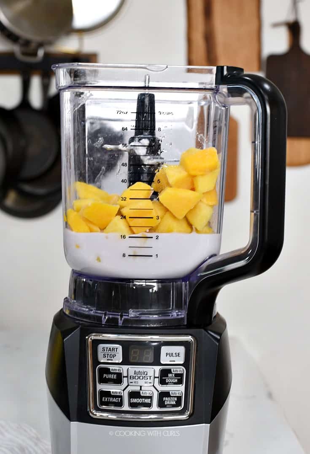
Give me the range from the camera to the yellow fruit chunk at (179, 201). In centimeters, please. Number only.
70.9
The blender handle at (267, 199): more than 100 cm from the lens or not?
No
Say the depth of the white liquid in blender. In centimeters, please. Number only.
72.8
What's the range from the camera to the clear plastic pitcher at (147, 185)? In centimeters, please. Number only.
72.6
